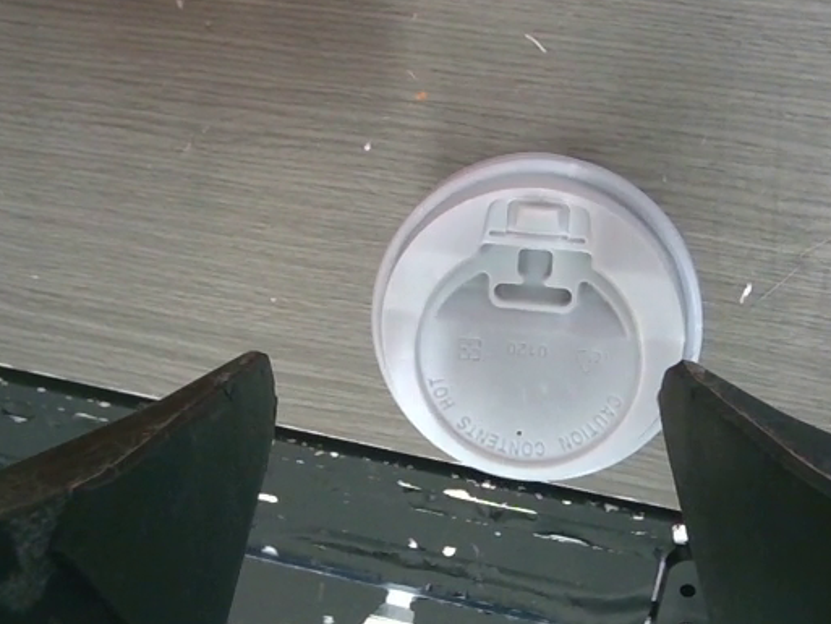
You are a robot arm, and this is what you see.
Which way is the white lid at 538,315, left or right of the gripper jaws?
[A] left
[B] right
B
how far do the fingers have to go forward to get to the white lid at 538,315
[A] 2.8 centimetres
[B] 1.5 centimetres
A
